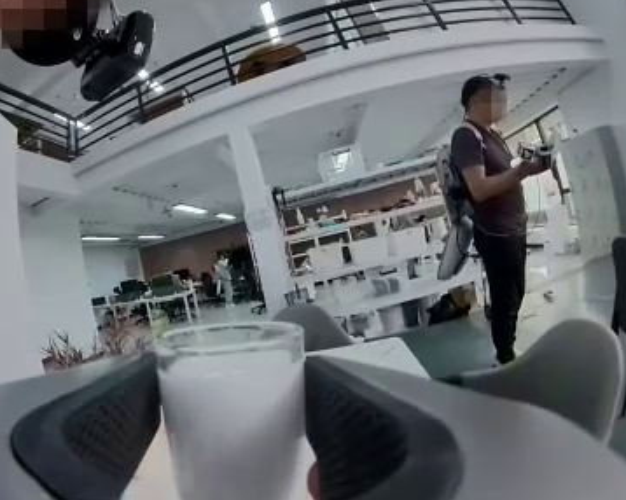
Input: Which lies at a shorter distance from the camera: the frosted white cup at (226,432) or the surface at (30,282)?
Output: The frosted white cup at (226,432)
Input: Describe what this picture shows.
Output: A gripper's two dark jaws are around a clear glass with white contents in a bright indoor workspace, with chairs, shelves and a standing person in the background.
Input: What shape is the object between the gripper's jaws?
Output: Roughly cylindrical, with a round rim
